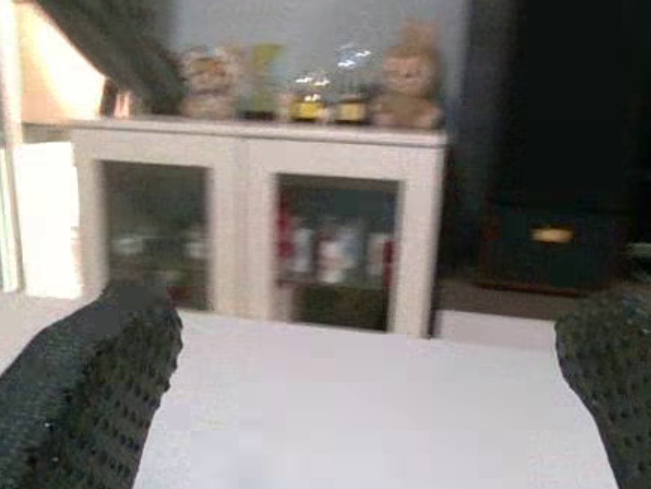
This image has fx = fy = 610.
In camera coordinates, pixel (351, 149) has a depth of 102.1 centimeters.
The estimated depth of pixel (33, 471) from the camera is 6.1 centimeters.
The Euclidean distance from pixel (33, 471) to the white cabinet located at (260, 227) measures 103.6 centimeters.
